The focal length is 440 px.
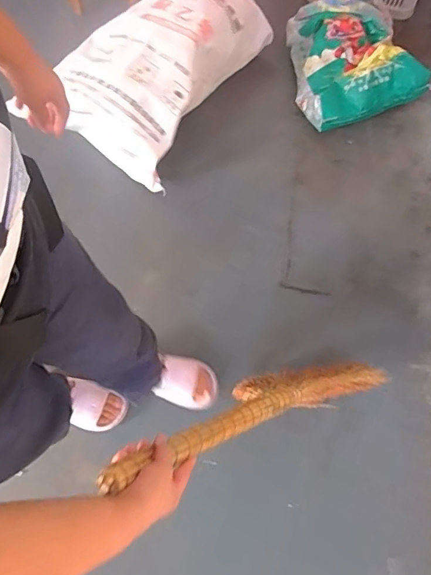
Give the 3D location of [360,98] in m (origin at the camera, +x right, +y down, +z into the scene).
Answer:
(0.472, -0.619, 1.409)

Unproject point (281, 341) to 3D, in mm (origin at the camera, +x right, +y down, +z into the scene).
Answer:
(173, 139, 1185)

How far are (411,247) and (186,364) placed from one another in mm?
752

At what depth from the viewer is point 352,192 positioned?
1.402 metres

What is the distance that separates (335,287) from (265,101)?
74.8cm

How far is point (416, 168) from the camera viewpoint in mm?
1402

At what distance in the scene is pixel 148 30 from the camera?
1222 mm

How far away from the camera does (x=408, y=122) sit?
1512mm

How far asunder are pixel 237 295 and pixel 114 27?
2.818 ft

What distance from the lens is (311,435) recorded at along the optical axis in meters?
1.146

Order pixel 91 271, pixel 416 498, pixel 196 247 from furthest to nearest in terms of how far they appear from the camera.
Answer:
1. pixel 196 247
2. pixel 416 498
3. pixel 91 271

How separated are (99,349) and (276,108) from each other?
1.163 m

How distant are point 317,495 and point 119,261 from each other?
778 mm

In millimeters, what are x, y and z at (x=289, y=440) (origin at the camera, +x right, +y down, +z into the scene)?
(185, 381, 1152)

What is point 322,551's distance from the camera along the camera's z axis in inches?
42.00

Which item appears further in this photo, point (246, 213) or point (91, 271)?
point (246, 213)

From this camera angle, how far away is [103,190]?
1.315 meters

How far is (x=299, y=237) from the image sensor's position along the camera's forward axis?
133.2 centimetres

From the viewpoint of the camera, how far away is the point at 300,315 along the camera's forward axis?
1222 millimetres

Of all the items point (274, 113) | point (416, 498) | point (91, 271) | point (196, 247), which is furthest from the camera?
point (274, 113)

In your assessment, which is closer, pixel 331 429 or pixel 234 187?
pixel 331 429

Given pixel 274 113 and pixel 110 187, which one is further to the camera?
pixel 274 113

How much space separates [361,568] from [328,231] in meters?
0.848
